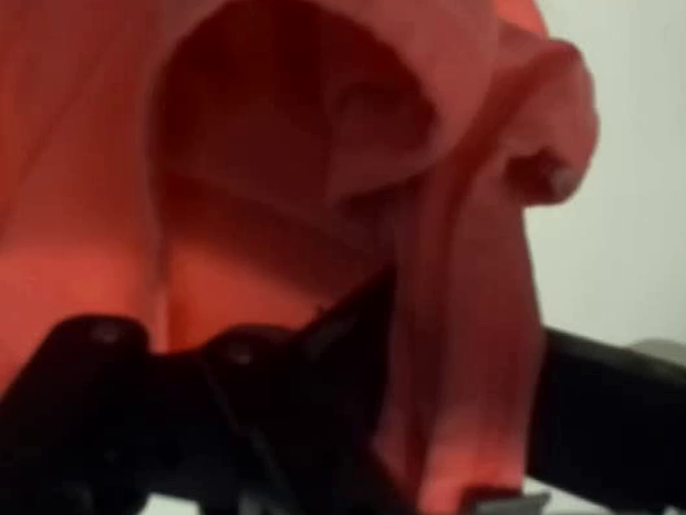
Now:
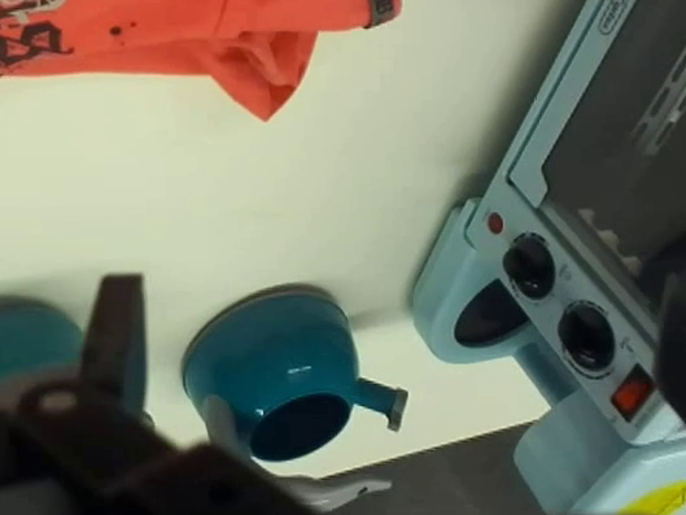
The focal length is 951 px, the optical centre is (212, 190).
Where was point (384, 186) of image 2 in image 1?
hidden
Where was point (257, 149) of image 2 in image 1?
hidden
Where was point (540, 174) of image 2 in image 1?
out of view
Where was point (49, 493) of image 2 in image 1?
on the gripper
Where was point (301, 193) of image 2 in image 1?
hidden
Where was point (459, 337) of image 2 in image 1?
out of view
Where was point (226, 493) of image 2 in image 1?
on the gripper
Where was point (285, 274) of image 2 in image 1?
out of view
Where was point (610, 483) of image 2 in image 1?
out of view
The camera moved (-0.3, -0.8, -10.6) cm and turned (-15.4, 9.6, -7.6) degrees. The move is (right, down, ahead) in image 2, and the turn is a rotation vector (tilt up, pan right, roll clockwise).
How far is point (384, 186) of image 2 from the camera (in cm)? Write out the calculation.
Same point in image 1: hidden, so can't triangulate
Estimated depth: about 60.4 cm
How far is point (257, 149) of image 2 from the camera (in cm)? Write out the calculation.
Same point in image 1: hidden, so can't triangulate
Estimated depth: about 53.9 cm
